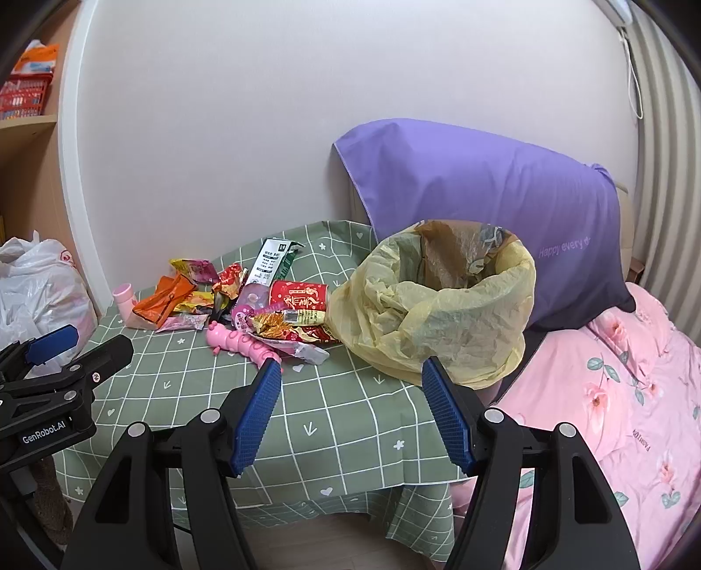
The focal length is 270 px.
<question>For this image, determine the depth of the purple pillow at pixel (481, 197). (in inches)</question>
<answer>Somewhere near 18.1 in.</answer>
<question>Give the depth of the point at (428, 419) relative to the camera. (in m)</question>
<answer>0.286 m from the camera.</answer>
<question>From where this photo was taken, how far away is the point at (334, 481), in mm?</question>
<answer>269 mm or so.</answer>
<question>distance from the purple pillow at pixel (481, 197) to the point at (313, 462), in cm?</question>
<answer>Approximately 51.5 cm.</answer>
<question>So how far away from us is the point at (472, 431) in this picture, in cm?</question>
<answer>6.8 cm or so.</answer>
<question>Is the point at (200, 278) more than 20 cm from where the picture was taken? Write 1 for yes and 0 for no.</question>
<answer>1</answer>
